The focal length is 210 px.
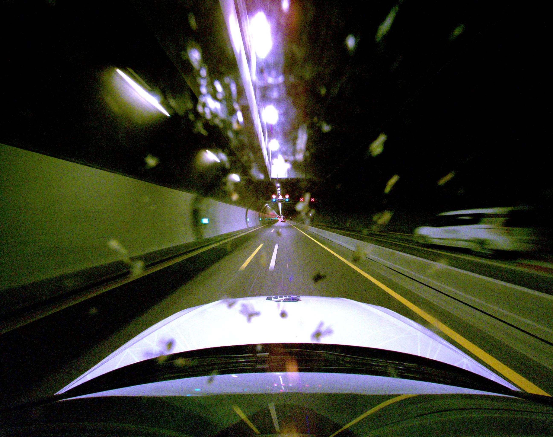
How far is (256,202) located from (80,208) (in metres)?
33.7

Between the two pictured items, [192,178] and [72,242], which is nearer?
[72,242]

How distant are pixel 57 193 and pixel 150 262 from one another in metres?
3.05

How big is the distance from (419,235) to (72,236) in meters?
14.0

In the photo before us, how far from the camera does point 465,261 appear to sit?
23.0 ft

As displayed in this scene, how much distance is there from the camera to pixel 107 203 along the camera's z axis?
706cm

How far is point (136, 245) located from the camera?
8.27 metres

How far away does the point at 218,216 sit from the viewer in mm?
19264

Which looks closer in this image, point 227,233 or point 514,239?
point 514,239

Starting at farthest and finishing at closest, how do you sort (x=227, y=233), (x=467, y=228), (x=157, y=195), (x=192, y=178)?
(x=227, y=233) → (x=192, y=178) → (x=157, y=195) → (x=467, y=228)

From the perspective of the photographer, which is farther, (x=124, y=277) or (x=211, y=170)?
(x=211, y=170)

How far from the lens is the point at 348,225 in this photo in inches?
1319

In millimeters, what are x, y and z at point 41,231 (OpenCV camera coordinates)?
(-5922, 343, 5132)

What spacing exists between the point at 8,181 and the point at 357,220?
101 ft

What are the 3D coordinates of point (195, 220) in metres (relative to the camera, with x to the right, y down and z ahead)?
(-5.82, 0.22, 14.12)

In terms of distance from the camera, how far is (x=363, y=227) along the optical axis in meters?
27.5

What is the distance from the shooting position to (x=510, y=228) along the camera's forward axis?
7.14 m

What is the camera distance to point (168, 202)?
10.8 metres

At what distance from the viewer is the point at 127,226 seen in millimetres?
7955

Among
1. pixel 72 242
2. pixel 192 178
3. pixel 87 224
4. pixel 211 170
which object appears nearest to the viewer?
pixel 72 242

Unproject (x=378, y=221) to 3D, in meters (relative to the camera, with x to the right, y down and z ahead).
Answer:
(11.12, 0.45, 23.37)

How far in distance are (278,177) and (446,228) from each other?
13590mm

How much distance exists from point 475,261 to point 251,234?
16216mm
